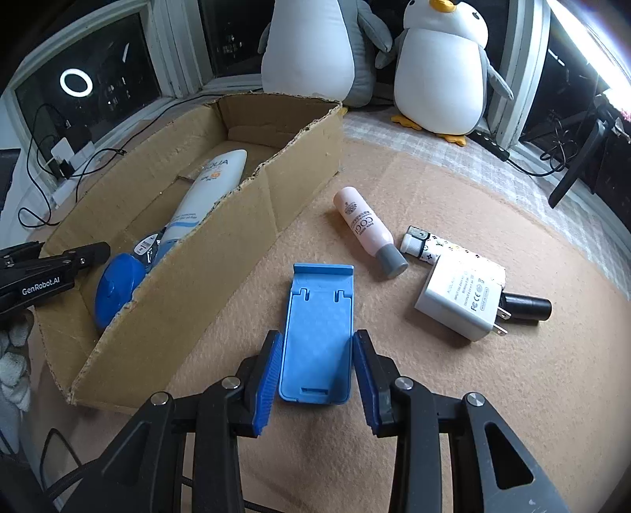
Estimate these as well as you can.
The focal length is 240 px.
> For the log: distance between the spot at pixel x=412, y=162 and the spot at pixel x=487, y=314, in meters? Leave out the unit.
0.173
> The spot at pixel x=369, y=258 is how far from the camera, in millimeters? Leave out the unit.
159
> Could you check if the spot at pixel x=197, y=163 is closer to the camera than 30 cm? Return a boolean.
True
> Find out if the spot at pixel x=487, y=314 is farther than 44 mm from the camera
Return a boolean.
True
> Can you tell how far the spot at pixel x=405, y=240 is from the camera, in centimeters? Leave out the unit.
15.4
